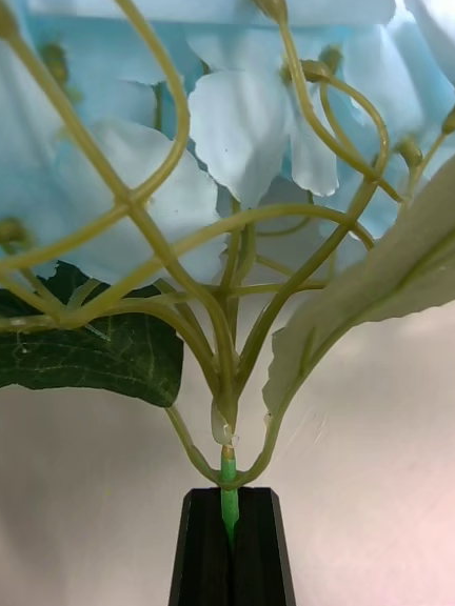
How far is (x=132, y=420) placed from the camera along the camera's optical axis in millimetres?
137

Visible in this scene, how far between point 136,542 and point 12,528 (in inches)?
1.70

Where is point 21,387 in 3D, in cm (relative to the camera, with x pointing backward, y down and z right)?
(-14.0, 2.9, -7.0)

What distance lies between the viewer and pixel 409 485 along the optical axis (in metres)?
0.127

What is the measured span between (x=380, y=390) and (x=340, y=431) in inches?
0.70

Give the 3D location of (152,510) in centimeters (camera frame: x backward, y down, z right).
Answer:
(-13.4, 6.7, -2.4)

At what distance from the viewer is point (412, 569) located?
0.126m

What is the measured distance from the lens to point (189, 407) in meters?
0.135

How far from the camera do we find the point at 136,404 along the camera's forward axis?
0.137 m

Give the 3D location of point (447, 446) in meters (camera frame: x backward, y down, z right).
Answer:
(-0.127, 0.044, 0.067)

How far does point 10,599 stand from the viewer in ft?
0.450

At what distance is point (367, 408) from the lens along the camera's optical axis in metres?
0.130

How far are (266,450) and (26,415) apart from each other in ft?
0.268

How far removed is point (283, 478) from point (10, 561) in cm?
9.6

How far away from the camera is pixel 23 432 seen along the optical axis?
14.0cm

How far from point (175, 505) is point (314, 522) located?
0.145 ft

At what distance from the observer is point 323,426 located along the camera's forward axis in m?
0.131

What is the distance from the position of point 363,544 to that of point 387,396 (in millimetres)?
46
